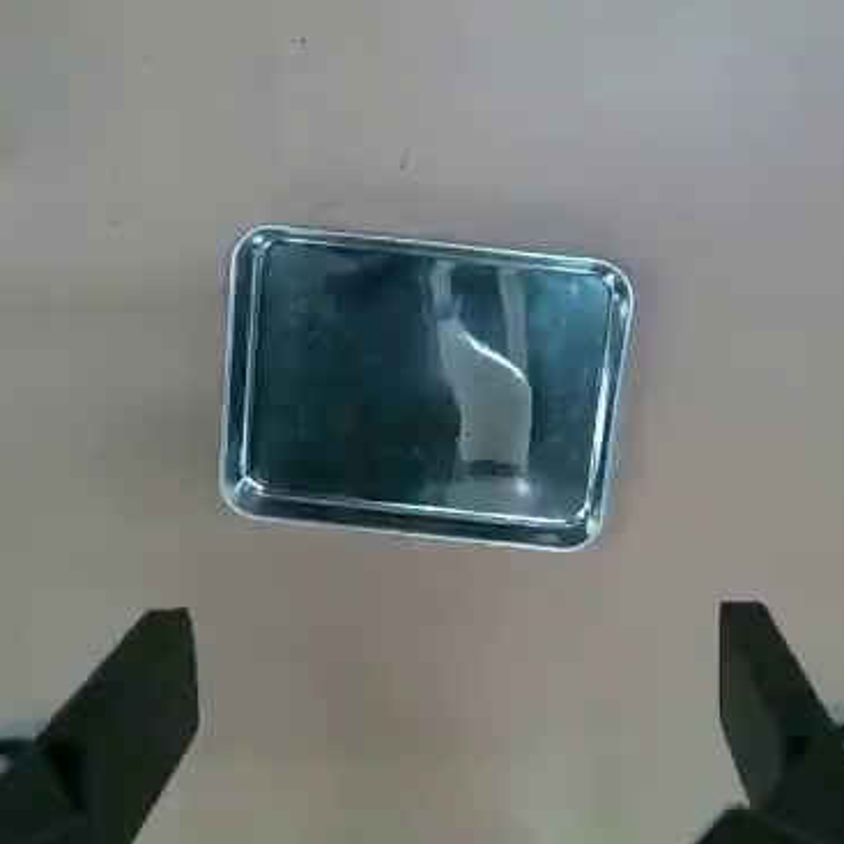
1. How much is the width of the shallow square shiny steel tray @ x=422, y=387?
About 10.5 in, judging by the image.
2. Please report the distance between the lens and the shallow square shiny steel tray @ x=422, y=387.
The camera is 24.0 in from the shallow square shiny steel tray @ x=422, y=387.
